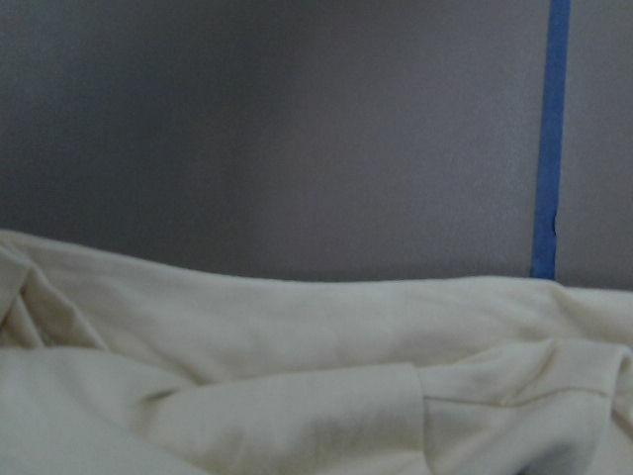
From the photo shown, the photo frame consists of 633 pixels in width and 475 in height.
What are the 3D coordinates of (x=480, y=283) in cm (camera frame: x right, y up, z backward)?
(6.1, -1.8, -17.2)

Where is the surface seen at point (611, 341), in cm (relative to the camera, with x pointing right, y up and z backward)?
(11.2, -4.0, -17.4)

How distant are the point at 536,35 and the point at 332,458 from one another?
0.697 ft

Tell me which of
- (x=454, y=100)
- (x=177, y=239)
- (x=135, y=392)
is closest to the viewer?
(x=135, y=392)

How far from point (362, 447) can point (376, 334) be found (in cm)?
3.9

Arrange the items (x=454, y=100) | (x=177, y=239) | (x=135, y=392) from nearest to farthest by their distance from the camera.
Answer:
(x=135, y=392)
(x=177, y=239)
(x=454, y=100)

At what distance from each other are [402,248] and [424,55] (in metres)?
0.096

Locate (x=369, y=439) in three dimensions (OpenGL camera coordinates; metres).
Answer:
(0.018, -0.071, -0.158)

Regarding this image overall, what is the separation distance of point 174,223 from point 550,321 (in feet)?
0.503

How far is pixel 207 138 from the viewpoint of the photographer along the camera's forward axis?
20.1 centimetres

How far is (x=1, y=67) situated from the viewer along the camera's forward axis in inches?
8.17

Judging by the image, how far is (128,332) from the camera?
0.543ft

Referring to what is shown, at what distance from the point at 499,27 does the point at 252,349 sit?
0.191m

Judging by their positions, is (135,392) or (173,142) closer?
(135,392)

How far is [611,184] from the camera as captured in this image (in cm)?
20.1

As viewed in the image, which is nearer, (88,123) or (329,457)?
(329,457)

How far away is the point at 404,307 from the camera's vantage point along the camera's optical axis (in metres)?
0.168

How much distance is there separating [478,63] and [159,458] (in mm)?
210

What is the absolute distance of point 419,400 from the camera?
6.22 inches

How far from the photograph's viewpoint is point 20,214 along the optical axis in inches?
7.41

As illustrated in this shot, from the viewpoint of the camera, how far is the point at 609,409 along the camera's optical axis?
161mm

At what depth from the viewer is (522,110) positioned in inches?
8.28
